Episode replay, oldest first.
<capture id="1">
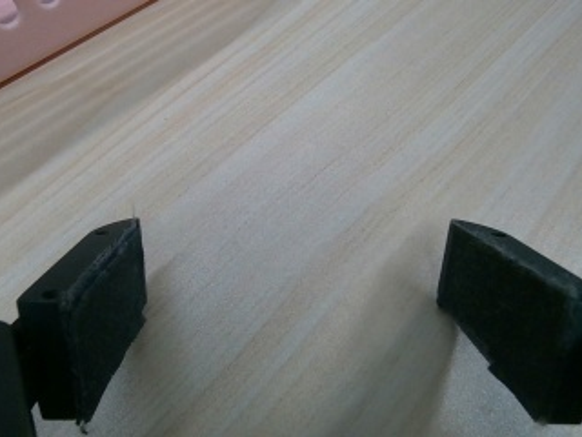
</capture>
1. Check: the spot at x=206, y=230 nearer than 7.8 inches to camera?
yes
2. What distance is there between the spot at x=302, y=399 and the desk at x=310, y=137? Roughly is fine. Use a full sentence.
The distance of the spot at x=302, y=399 from the desk at x=310, y=137 is about 3 inches.
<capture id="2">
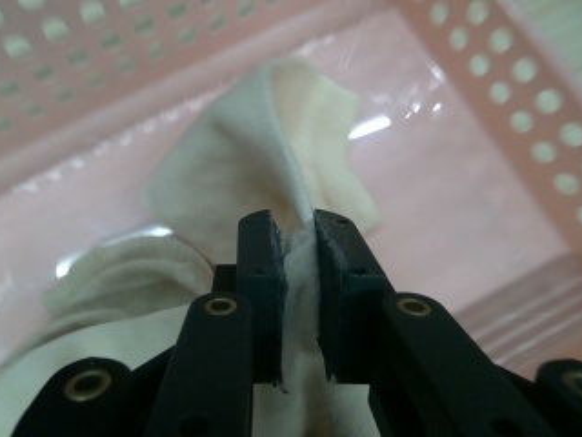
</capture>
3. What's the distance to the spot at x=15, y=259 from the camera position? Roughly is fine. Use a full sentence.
Seen from the camera, the spot at x=15, y=259 lies at a depth of 7 inches.
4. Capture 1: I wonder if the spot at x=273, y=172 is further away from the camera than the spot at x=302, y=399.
yes
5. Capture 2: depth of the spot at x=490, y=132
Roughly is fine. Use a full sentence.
Relative to the camera, the spot at x=490, y=132 sits at a depth of 7 inches.
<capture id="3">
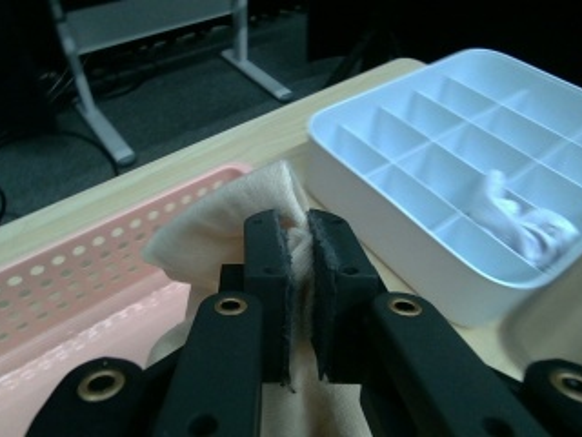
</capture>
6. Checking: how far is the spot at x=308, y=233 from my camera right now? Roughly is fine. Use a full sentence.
Along the camera's viewing axis, the spot at x=308, y=233 is 4 inches out.
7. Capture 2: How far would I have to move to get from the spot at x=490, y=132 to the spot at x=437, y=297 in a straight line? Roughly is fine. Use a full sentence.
The segment joining the spot at x=490, y=132 and the spot at x=437, y=297 has a length of 3 inches.
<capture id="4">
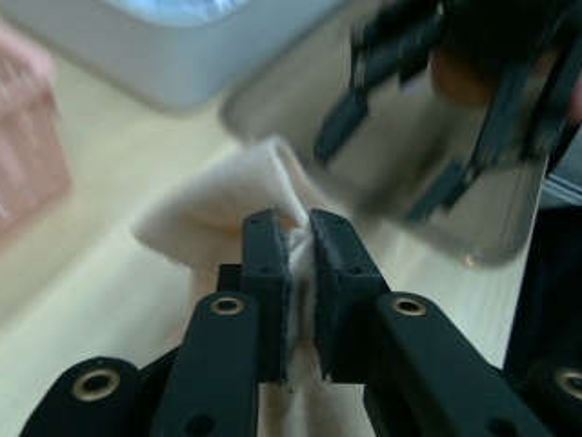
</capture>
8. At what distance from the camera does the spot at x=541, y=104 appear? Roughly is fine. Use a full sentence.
Looking through the camera, the spot at x=541, y=104 is about 7 inches away.
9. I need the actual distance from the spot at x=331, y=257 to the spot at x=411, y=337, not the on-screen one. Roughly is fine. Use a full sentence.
The Euclidean distance from the spot at x=331, y=257 to the spot at x=411, y=337 measures 1 inch.
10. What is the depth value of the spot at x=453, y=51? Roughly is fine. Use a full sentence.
From the lens, the spot at x=453, y=51 is about 8 inches away.
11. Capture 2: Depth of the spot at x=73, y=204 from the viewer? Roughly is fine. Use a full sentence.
From the lens, the spot at x=73, y=204 is about 7 inches away.
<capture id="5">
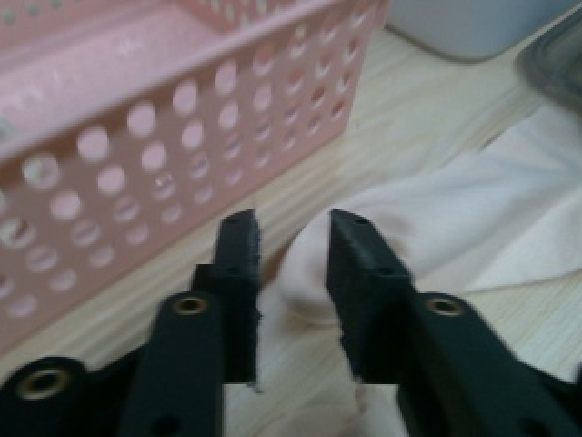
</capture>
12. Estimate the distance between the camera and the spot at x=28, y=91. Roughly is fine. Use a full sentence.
In this image, the depth of the spot at x=28, y=91 is roughly 9 inches.
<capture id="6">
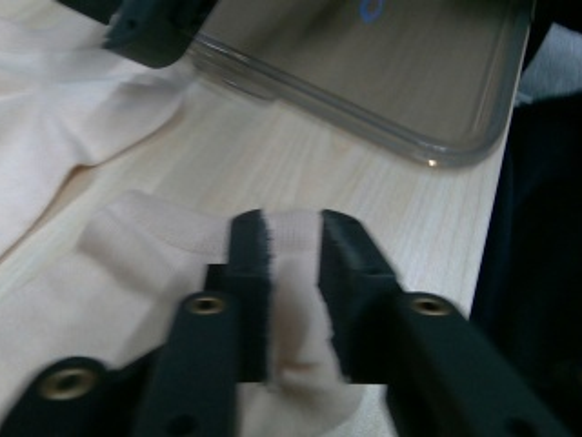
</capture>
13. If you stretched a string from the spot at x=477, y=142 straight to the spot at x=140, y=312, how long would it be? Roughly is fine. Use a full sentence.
The direct distance between the spot at x=477, y=142 and the spot at x=140, y=312 works out to 6 inches.
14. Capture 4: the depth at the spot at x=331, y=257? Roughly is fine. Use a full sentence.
The spot at x=331, y=257 has a depth from the camera of 3 inches.
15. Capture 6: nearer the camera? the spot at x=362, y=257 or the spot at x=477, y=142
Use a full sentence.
Of the spot at x=362, y=257 and the spot at x=477, y=142, the camera is closer to the spot at x=362, y=257.
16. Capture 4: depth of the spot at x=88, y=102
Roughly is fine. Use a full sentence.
The estimated depth of the spot at x=88, y=102 from the camera is 11 inches.
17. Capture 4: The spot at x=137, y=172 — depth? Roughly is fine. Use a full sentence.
The spot at x=137, y=172 has a depth from the camera of 10 inches.
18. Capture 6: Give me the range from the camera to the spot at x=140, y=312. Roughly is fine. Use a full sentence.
The z-distance from the camera to the spot at x=140, y=312 is 5 inches.
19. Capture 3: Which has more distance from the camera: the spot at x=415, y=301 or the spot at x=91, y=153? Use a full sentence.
Between the spot at x=415, y=301 and the spot at x=91, y=153, the one that lies farther from the camera is the spot at x=91, y=153.
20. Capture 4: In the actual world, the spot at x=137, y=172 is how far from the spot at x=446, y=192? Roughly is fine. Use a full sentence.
From the spot at x=137, y=172 to the spot at x=446, y=192 it is 7 inches.
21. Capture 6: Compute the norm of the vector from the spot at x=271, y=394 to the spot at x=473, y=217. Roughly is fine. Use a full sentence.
The distance of the spot at x=271, y=394 from the spot at x=473, y=217 is about 4 inches.
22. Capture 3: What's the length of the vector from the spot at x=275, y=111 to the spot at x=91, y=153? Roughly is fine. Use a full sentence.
The Euclidean distance from the spot at x=275, y=111 to the spot at x=91, y=153 measures 45 inches.
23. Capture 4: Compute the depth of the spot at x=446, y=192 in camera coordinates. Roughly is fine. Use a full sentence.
Relative to the camera, the spot at x=446, y=192 sits at a depth of 7 inches.
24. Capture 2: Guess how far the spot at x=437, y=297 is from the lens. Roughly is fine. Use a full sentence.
Along the camera's viewing axis, the spot at x=437, y=297 is 7 inches out.
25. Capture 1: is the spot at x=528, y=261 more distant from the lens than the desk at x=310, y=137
no
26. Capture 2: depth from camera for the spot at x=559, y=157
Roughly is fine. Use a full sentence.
The scene depth at the spot at x=559, y=157 is 6 inches.
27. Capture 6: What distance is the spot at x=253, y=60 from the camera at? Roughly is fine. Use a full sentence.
The camera is separated from the spot at x=253, y=60 by 7 inches.
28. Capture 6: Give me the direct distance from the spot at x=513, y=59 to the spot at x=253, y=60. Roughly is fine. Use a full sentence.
Taking depth into account, the spot at x=513, y=59 and the spot at x=253, y=60 are 6 inches apart.
